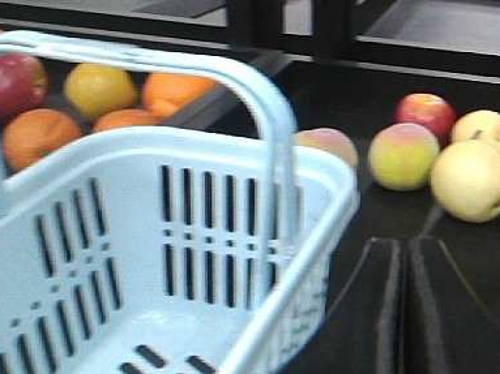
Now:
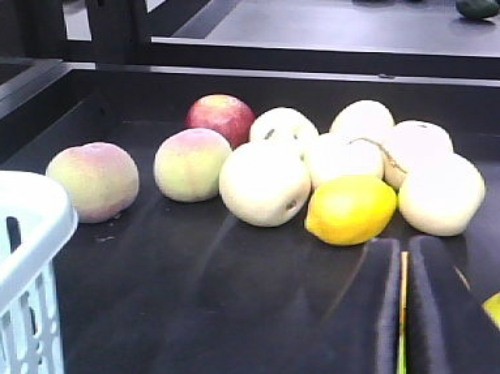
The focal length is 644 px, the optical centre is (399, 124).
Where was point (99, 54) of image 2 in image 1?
[316, 48]
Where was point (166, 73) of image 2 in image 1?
[373, 70]
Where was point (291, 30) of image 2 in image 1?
[473, 36]
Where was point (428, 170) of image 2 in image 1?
out of view
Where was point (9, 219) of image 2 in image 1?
[296, 188]
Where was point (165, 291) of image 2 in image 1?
hidden
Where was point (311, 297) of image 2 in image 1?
out of view
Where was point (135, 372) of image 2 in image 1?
hidden
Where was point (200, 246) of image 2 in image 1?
[412, 233]
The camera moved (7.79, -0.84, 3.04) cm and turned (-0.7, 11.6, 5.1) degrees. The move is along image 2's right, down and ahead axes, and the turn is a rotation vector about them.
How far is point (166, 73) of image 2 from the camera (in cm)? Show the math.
In image 1: (373, 70)
Lens distortion: small
Corrected for the turn = (373, 70) rotated by (0.7, -11.6, -5.1) degrees = (234, 69)
Shift in x = 234 − 166 = 68 px
Pixels from centre = 234 − 399 = -165 px
Depth = (focal length × move right − pixels from centre × move ahead) / shift = (644 × 7.79 − (-165) × 3.04) / 68 = (5016.76 − (-501.6)) / 68 = 5518.36 / 68 = 81.2 cm
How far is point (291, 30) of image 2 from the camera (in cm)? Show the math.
In image 1: (473, 36)
Lens distortion: small
Corrected for the turn = (473, 36) rotated by (0.7, -11.6, -5.1) degrees = (334, 28)
Shift in x = 334 − 291 = 43 px
Pixels from centre = 334 − 399 = -65 px
Depth = (focal length × move right − pixels from centre × move ahead) / shift = (644 × 7.79 − (-65) × 3.04) / 43 = (5016.76 − (-197.6)) / 43 = 5214.36 / 43 = 121.3 cm
